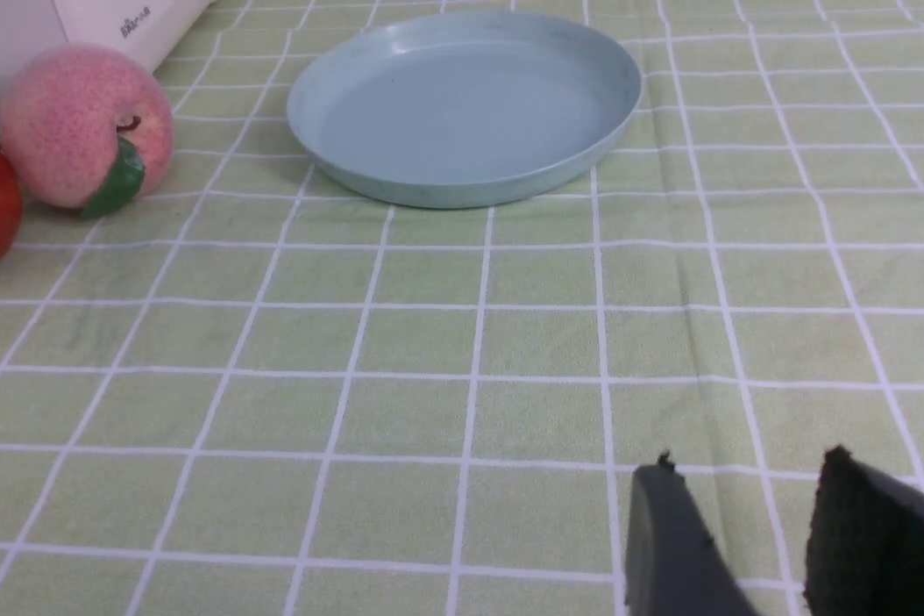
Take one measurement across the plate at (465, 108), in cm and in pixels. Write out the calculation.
True size ≈ 18.4 cm
Opposite edges: (290, 126), (641, 93)
Apparent size = √((641 - 290)² + (126 - 93)²) = 353 px
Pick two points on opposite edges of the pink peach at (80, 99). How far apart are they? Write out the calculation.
True size ≈ 6.6 cm
Opposite edges: (70, 44), (97, 189)
Apparent size = √((97 - 70)² + (189 - 44)²) = 147 px
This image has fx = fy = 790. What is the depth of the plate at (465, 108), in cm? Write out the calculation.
Depth = focal length × true size / apparent size = 790 × 18.4 / 353 = 41.2 cm
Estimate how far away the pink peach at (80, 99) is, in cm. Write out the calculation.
Depth = focal length × true size / apparent size = 790 × 6.6 / 147 = 35.5 cm
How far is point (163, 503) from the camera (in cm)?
27.0
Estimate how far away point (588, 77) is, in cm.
44.7
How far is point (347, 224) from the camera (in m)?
0.375
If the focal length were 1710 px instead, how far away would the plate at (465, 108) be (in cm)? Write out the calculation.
Depth = focal length × true size / apparent size = 1710 × 18.4 / 353 = 89.1 cm
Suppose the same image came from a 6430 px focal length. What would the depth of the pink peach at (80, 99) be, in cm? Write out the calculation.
Depth = focal length × true size / apparent size = 6430 × 6.6 / 147 = 288.7 cm
